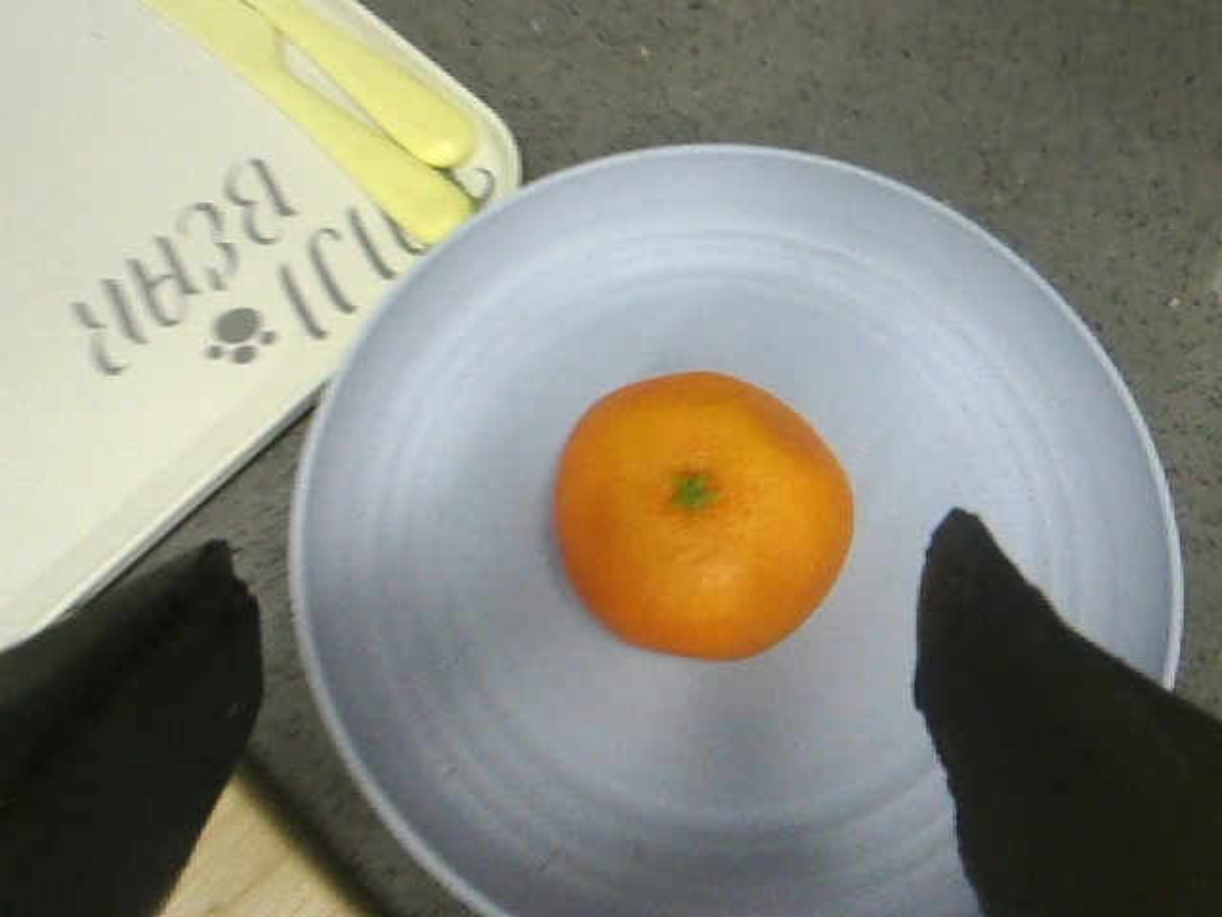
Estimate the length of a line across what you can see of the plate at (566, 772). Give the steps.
Real size ≈ 21.9 cm
Opposite edges: (293, 531), (1175, 531)
Size in the image = 1175 - 293 = 882 px
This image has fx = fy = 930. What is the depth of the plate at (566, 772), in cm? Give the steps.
Depth = focal length * real size / size in the image = 930 * 21.9 / 882 = 23.1 cm
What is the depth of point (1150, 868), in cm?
6.7
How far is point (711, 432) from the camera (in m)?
0.21
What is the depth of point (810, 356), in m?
0.28
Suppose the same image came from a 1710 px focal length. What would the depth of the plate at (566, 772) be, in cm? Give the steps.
Depth = focal length * real size / size in the image = 1710 * 21.9 / 882 = 42.5 cm
